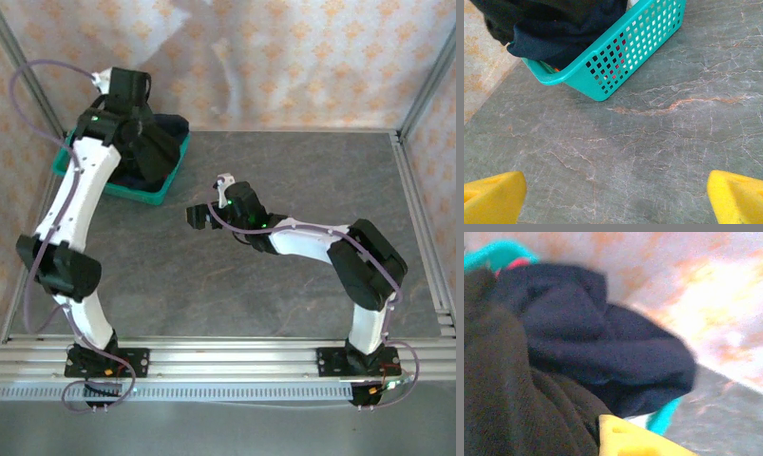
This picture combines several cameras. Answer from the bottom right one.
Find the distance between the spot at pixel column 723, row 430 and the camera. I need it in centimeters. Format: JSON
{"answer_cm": 48.0}
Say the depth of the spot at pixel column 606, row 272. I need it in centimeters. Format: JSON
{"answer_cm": 45.6}
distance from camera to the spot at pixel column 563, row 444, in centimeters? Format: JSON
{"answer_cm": 7.5}
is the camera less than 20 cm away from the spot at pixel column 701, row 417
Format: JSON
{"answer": false}
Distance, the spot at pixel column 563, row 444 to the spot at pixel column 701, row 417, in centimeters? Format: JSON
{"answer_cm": 44.4}
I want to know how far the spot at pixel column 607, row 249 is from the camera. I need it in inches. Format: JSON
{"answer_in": 16.5}
